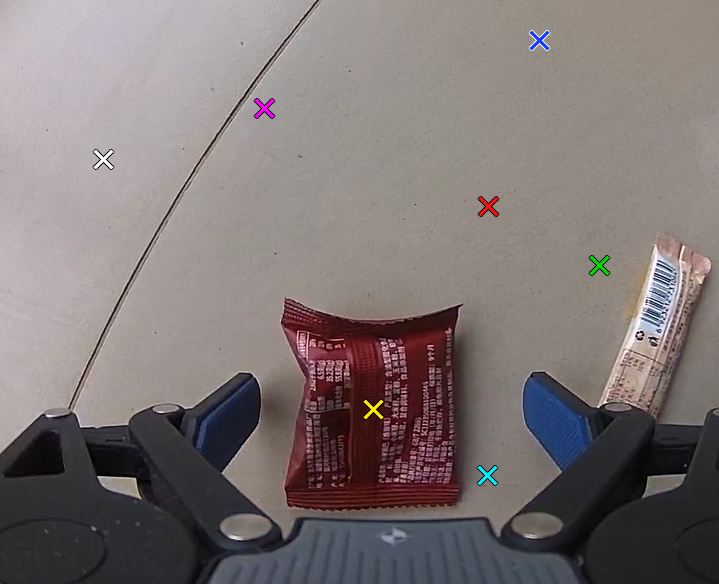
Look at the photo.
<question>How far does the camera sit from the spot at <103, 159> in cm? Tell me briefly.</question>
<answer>I'd estimate 16.8cm.</answer>
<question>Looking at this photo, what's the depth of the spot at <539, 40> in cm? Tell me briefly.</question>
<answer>It's roughly 17.6cm from the lens.</answer>
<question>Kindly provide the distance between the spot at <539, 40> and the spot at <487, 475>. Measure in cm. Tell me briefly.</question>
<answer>Straight line: 17.2cm.</answer>
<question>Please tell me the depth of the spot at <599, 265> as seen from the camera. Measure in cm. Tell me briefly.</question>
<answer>Somewhere near 16.7cm.</answer>
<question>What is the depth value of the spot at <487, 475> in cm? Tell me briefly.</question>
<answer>About 15.9cm.</answer>
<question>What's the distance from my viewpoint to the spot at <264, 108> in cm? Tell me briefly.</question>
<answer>It's about 17.1cm away.</answer>
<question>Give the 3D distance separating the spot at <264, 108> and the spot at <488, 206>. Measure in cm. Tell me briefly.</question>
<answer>It's about 8.9cm.</answer>
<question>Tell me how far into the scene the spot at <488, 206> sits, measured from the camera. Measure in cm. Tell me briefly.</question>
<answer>Somewhere near 16.9cm.</answer>
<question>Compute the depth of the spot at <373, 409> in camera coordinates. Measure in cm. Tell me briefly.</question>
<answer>Its depth is about 15.0cm.</answer>
